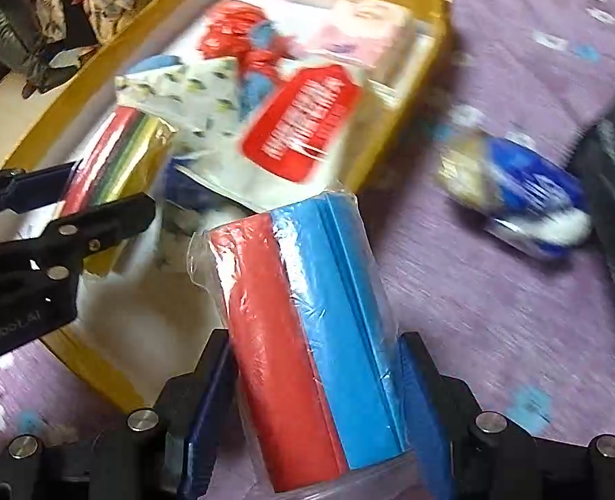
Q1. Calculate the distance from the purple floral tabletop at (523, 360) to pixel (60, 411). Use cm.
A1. 25.4cm

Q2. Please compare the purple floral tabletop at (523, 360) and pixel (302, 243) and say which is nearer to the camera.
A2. Pixel (302, 243) is nearer.

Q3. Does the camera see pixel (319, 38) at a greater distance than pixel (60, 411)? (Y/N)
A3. Y

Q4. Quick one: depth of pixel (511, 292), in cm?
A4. Maybe 19.3cm.

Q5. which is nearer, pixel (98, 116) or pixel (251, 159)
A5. Should be pixel (251, 159).

